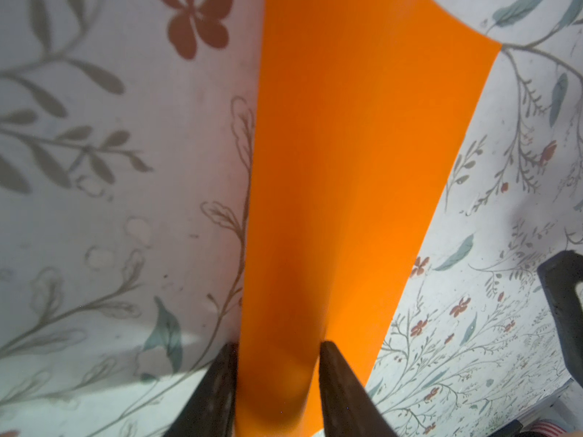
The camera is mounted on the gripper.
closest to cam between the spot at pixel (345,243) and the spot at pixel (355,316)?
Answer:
The spot at pixel (345,243).
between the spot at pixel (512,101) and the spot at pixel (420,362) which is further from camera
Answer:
The spot at pixel (420,362).
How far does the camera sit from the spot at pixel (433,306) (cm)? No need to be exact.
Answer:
~15 centimeters.
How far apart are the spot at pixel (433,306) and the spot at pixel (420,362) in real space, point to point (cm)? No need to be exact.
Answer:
~5 centimeters.
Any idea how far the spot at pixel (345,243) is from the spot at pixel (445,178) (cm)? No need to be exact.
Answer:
~5 centimeters.
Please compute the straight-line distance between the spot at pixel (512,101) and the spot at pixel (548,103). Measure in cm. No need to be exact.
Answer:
~3 centimeters.
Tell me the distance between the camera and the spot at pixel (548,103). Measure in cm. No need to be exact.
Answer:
~11 centimeters.
